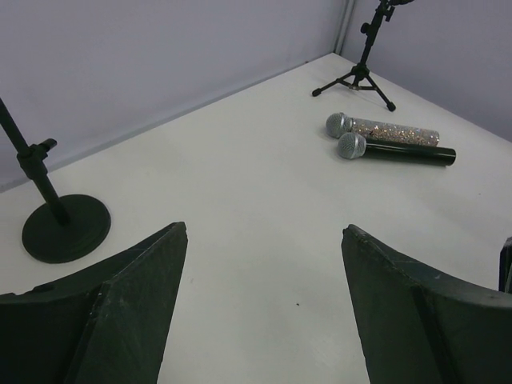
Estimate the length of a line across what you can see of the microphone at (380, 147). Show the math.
Actual span ≈ 23.1 cm
Edge pixels: (337, 145), (455, 153)
Span in the image = √((455 − 337)² + (153 − 145)²) = 118 px
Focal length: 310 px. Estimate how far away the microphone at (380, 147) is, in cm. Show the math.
Distance from the camera = focal length × actual span / span in the image = 310 × 23.1 / 118 = 60.7 cm
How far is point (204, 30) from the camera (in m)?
0.616
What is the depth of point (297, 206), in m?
0.523
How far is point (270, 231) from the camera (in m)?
0.486
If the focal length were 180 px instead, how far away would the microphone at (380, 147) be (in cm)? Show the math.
Distance from the camera = focal length × actual span / span in the image = 180 × 23.1 / 118 = 35.2 cm
